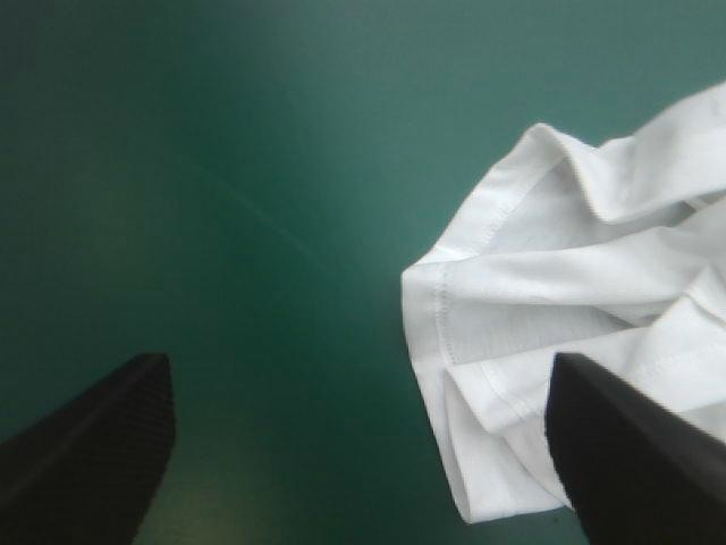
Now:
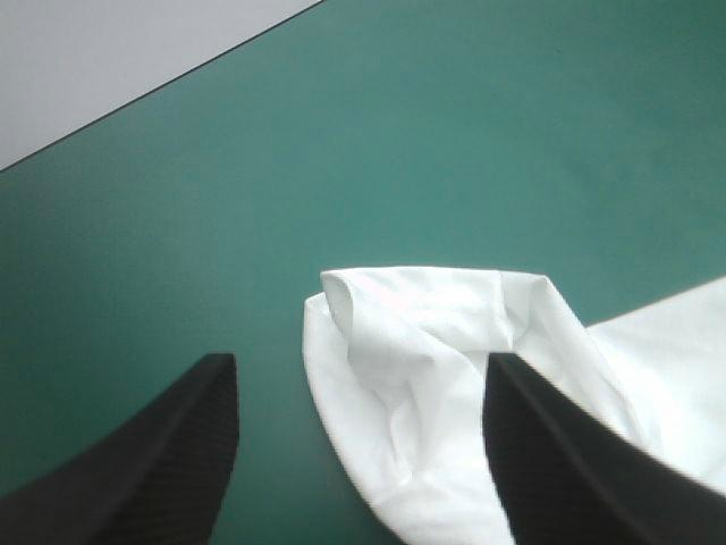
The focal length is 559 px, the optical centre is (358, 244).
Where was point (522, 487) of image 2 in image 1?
on the gripper
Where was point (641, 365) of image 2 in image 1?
out of view
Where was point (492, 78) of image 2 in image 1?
out of view
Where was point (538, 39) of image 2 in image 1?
out of view
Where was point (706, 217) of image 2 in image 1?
out of view
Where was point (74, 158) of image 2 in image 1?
out of view
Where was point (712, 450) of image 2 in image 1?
out of view
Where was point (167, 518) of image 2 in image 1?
on the gripper
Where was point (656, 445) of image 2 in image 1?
out of view
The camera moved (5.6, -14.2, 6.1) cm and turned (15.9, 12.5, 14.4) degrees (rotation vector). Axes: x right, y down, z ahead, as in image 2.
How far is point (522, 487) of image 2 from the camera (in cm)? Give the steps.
Same point in image 1: it moves with the camera, so can't triangulate
Depth by eye ~ 9.6 cm
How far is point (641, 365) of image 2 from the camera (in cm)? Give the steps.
Same point in image 1: out of view, so can't triangulate
Depth by eye ~ 27.9 cm
